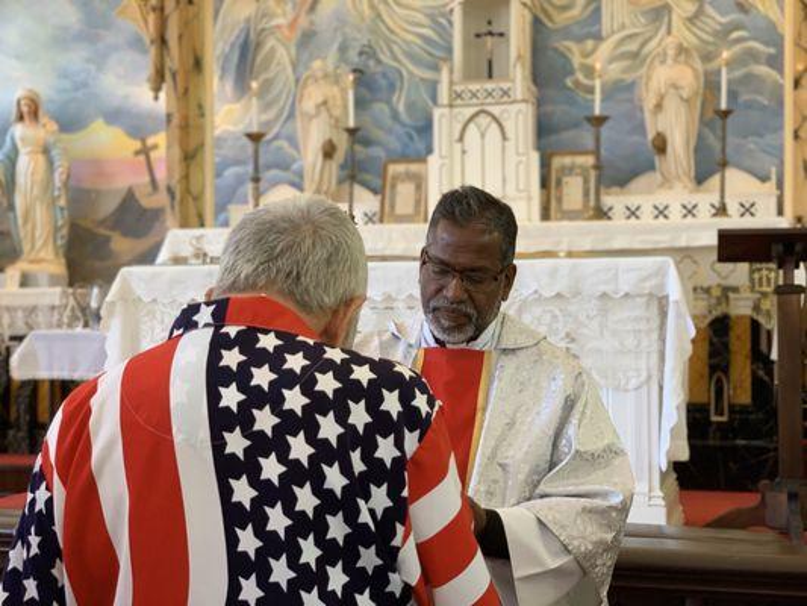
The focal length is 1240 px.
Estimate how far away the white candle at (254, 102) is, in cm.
853.1
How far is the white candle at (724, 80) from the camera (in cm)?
774.6
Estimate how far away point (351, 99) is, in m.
8.172
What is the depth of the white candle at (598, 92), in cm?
777.0
